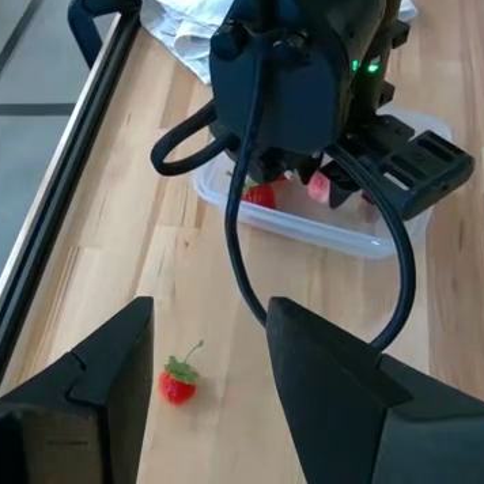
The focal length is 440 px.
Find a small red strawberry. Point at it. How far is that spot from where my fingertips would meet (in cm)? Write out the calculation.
Where the fingertips would meet: pixel (219, 320), depth: about 11.0 cm
Small red strawberry: pixel (177, 382), depth: about 31.5 cm
Forward = object depth - fingertip depth = 31.5 - 11.0 = 20.5 cm
Right of the fingertips: about -1.1 cm
Down from the fingertips: about 8.0 cm
Straight-line distance = sqrt(forward^2 + right^2 + down^2) = sqrt(20.5^2 + (-1.1)^2 + 8.0^2) = 22.0 cm
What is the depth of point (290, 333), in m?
0.09
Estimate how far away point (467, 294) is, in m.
0.31
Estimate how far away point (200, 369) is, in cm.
32.9
